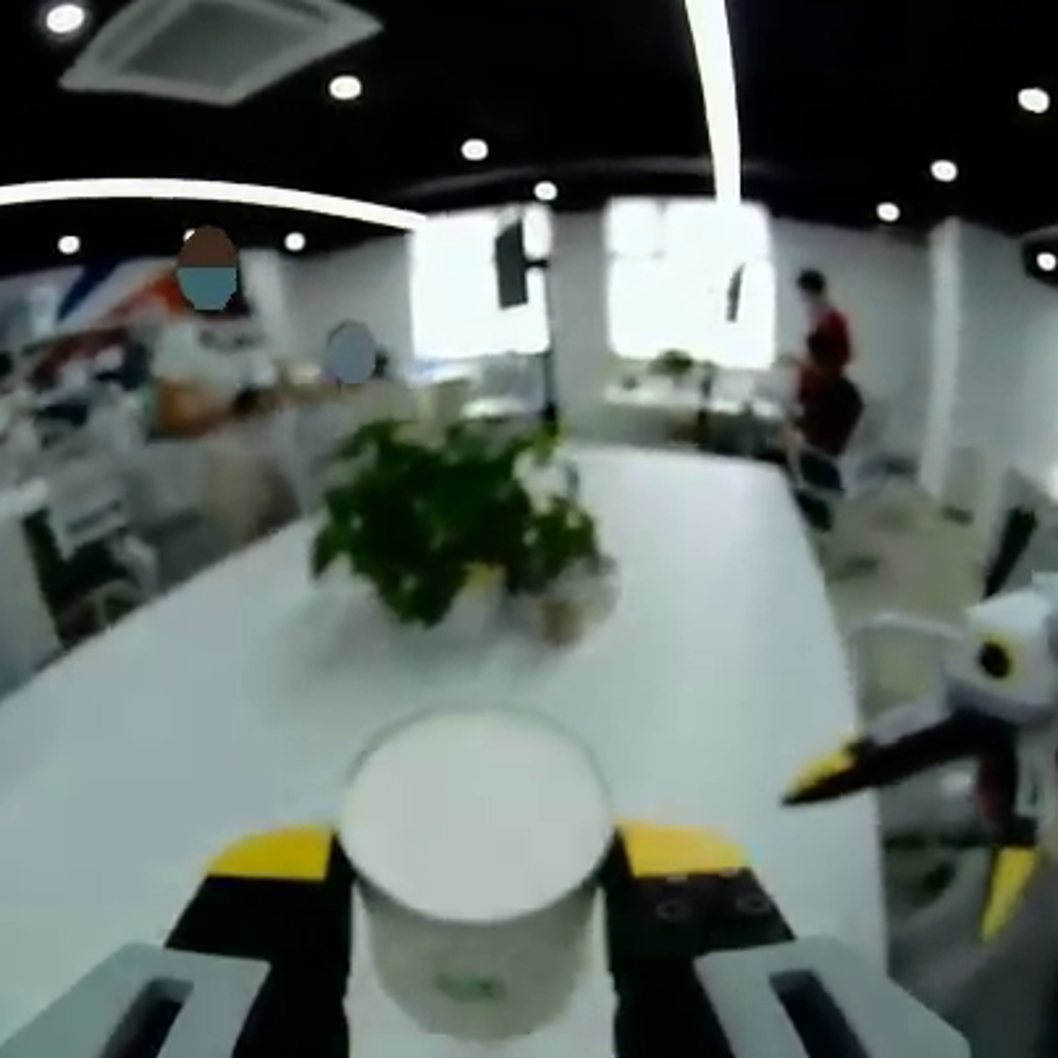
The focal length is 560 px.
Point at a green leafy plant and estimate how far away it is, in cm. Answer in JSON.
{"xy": [423, 513], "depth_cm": 63.8}
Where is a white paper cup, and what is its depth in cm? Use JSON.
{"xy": [476, 823], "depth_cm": 9.2}
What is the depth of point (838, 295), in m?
3.578
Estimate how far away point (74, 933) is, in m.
0.355
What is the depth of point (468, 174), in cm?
383.3
